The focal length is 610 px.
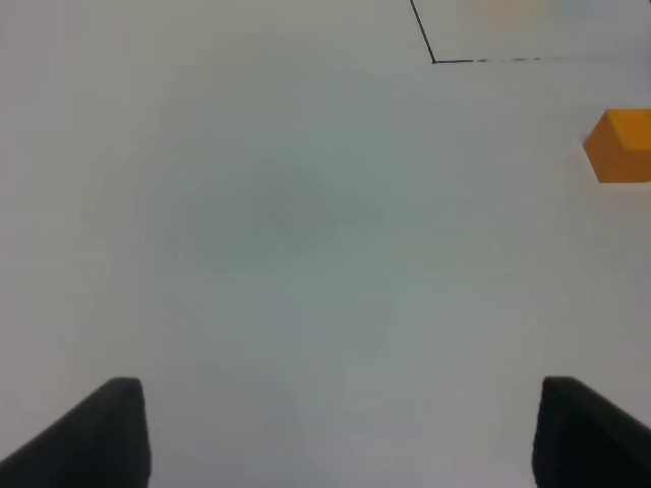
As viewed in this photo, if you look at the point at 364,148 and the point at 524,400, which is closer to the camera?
the point at 524,400

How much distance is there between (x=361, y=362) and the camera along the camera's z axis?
344 mm

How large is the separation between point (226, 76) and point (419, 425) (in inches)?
11.93

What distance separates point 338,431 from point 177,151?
0.225 meters

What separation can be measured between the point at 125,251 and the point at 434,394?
0.659ft

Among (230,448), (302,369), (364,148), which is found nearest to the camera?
(230,448)

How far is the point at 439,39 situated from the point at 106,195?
30.9 centimetres

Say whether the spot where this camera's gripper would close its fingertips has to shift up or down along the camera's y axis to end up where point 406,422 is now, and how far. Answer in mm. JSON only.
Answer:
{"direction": "down", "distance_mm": 62}

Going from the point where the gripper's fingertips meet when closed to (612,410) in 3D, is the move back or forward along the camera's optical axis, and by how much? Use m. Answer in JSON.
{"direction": "back", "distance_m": 0.019}

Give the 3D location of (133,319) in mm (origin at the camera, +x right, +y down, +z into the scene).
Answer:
(-111, 40, 348)

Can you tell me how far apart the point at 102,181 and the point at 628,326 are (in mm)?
343

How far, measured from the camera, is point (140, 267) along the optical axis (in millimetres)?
370

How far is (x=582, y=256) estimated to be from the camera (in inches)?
15.95

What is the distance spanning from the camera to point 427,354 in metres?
0.351

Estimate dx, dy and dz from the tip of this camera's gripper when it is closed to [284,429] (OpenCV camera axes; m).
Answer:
(-0.027, 0.063, 0.194)

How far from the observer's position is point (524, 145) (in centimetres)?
46.3

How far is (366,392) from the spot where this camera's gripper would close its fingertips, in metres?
0.216

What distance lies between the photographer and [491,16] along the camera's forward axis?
55.8 centimetres

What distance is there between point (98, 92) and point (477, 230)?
29.2cm

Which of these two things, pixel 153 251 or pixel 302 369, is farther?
pixel 153 251

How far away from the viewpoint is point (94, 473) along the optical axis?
0.096 meters

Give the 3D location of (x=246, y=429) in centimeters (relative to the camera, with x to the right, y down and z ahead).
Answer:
(-4.3, 9.3, 31.6)

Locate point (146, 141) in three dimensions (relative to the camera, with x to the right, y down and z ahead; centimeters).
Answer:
(-12.9, -7.4, 43.3)

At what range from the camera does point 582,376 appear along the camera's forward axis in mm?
352

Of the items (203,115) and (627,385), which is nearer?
(627,385)

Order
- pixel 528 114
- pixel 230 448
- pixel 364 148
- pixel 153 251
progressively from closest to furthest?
pixel 230 448, pixel 153 251, pixel 364 148, pixel 528 114

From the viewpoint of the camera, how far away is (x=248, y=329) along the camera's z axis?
0.350 metres
